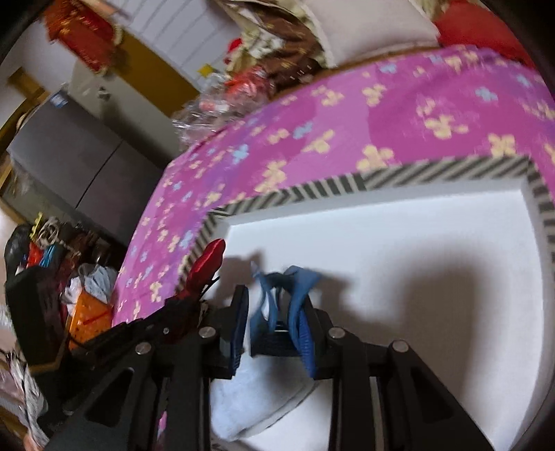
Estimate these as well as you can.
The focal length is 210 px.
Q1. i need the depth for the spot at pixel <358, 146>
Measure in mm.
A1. 197mm

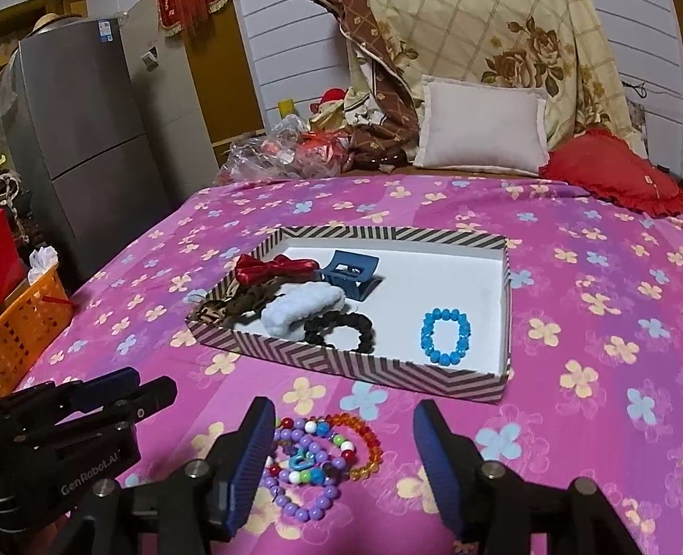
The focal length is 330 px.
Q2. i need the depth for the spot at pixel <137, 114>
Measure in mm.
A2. 1205mm

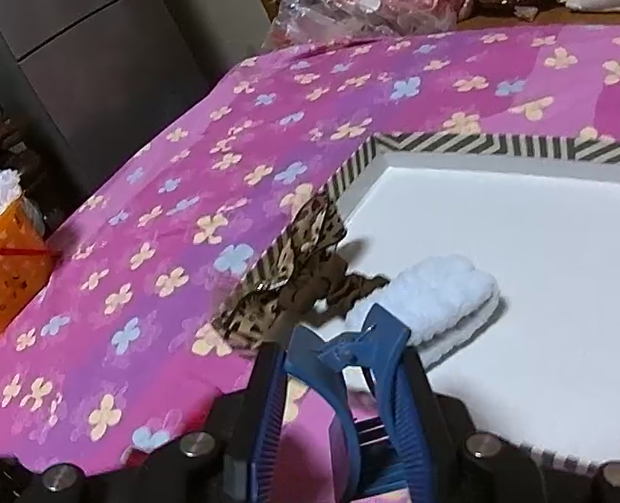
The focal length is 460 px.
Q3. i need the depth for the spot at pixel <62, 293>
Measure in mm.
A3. 526mm

